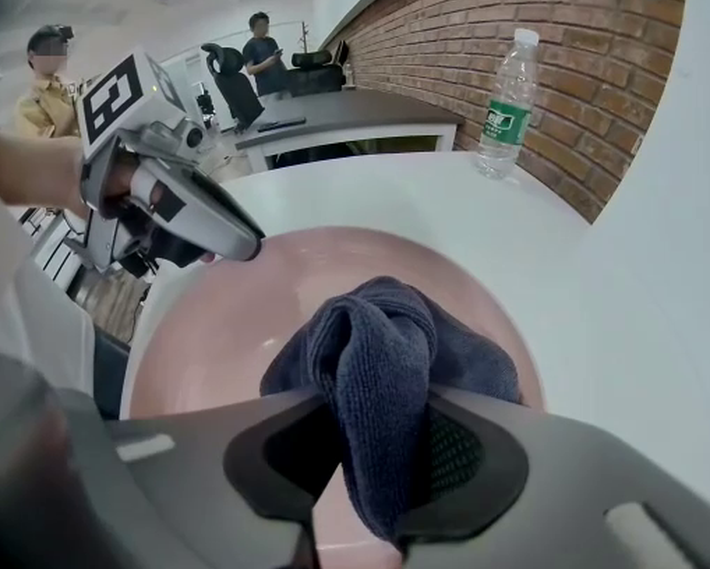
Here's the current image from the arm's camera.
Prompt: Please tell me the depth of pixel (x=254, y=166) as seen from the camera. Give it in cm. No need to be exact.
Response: around 63 cm

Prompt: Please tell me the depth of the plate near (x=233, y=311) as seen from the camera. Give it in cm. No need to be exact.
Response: around 17 cm

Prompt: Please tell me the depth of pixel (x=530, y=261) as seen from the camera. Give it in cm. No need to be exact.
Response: around 18 cm

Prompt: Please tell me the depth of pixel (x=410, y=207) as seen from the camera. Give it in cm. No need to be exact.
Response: around 24 cm

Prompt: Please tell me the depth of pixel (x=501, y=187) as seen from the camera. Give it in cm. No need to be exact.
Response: around 27 cm

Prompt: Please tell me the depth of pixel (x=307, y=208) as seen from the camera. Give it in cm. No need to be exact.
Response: around 25 cm

